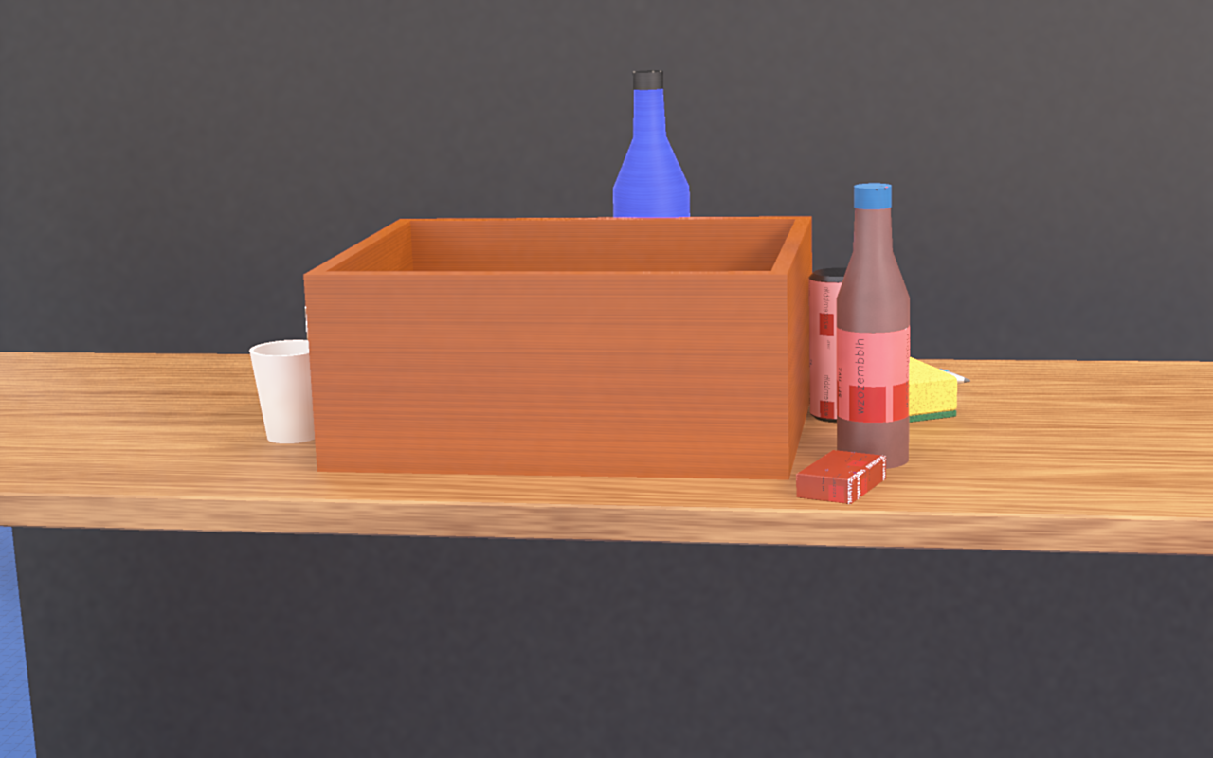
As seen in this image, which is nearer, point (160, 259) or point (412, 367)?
point (412, 367)

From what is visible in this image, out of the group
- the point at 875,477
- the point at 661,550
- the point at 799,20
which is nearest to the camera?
the point at 875,477

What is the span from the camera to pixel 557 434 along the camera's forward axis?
1.61 meters

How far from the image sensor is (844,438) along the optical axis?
1619 millimetres

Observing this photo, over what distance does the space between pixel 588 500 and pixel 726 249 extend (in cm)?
38.8

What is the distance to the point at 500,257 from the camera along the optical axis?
6.180 feet

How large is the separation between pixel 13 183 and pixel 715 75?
87.4cm

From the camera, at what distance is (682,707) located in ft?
7.87

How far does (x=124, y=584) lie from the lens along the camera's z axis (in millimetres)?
2491

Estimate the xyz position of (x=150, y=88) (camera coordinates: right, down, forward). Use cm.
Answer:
(-54.5, -34.7, 233.1)

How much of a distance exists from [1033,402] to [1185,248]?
0.46 m

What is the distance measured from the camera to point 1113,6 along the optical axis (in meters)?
2.12

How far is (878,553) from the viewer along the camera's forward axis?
90.93 inches

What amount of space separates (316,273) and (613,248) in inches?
13.66

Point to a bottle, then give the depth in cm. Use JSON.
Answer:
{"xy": [873, 337], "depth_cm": 158.5}

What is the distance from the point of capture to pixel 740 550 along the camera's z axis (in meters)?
2.34

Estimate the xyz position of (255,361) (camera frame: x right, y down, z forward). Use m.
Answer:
(-0.312, -0.016, 1.737)

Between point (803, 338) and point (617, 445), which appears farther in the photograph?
point (803, 338)
